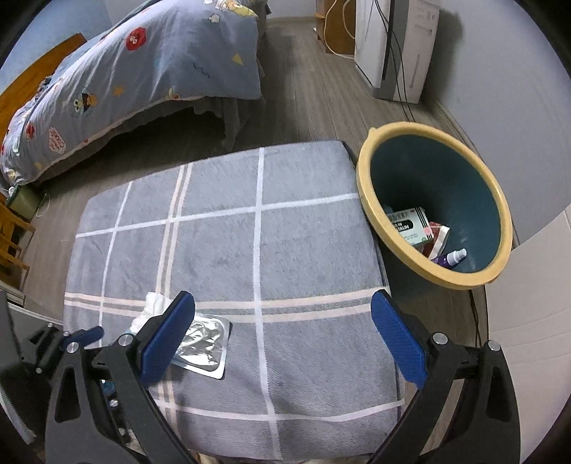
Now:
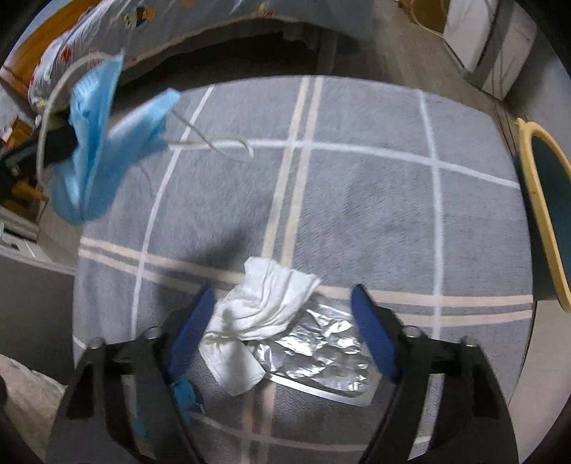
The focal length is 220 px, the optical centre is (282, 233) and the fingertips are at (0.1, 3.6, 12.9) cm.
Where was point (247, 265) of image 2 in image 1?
[147, 296]
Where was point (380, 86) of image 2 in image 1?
[230, 158]
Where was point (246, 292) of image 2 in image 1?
[146, 311]
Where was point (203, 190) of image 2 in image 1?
[128, 256]
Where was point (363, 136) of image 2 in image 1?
[210, 204]
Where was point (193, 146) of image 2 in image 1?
[122, 228]
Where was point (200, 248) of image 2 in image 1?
[128, 290]
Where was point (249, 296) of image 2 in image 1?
[147, 313]
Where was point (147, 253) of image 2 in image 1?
[104, 297]
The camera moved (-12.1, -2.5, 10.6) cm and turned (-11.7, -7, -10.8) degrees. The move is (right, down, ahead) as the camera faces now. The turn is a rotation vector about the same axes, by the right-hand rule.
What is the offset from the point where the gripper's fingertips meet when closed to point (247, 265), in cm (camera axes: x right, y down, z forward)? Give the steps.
In image 1: (147, 296)
Lens distortion: too large to triangulate
Estimated depth ~ 15.0 cm
Right of the camera = (x - centre x) * depth / focal length = (247 - 282) * 15.0 / 220 = -2.4 cm
Down from the camera = (y - centre y) * depth / focal length = (265 - 233) * 15.0 / 220 = 2.2 cm
From the fingertips = (right, down, depth) - fingertips = (-2.4, 2.2, 15.0) - (0.1, 3.6, 12.9) = (-2.5, -1.4, 2.1) cm
Between the fingers? no
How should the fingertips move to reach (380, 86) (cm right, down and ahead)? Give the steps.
In image 1: (230, 158)
Lens distortion: too large to triangulate
Estimated depth ~ 18.4 cm
Right of the camera ~ 10.8 cm
Down from the camera ~ -16.2 cm
From the fingertips = (right, down, depth) - fingertips = (10.8, -16.2, 18.4) - (0.1, 3.6, 12.9) = (10.7, -19.8, 5.5) cm
Between the fingers? no
